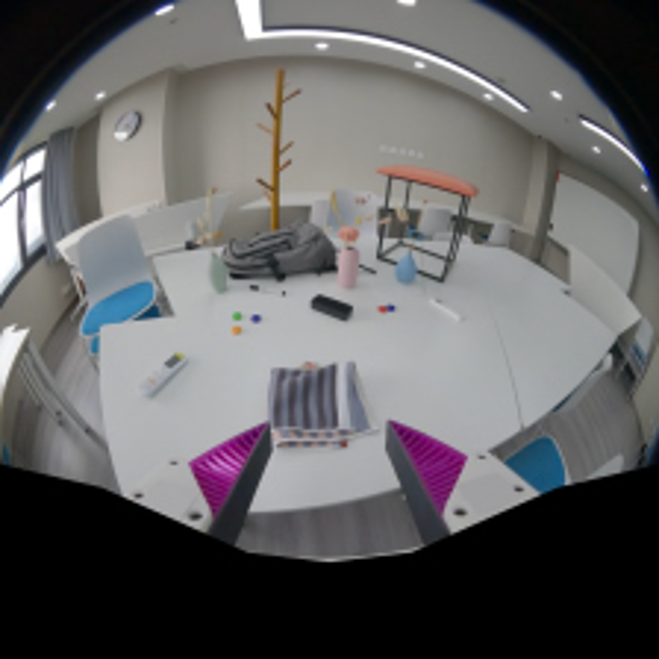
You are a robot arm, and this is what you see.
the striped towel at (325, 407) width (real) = 20.0cm
